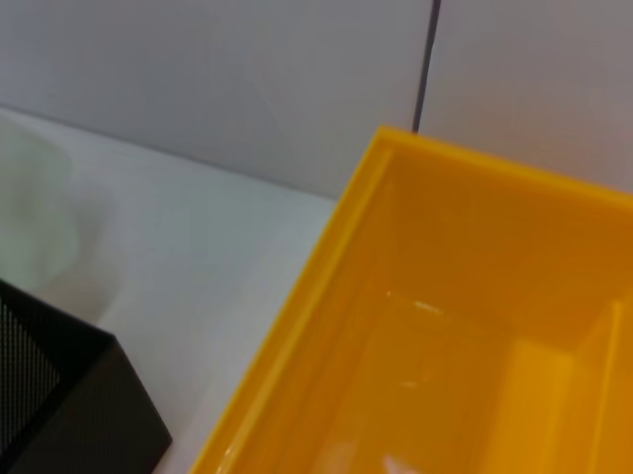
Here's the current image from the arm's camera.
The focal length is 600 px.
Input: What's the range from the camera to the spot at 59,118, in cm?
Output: 45.3 centimeters
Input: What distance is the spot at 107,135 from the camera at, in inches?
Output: 17.6 inches
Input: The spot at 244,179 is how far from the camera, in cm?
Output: 42.7 centimeters
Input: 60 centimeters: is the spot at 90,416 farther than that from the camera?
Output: nope
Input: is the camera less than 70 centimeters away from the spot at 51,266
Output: yep
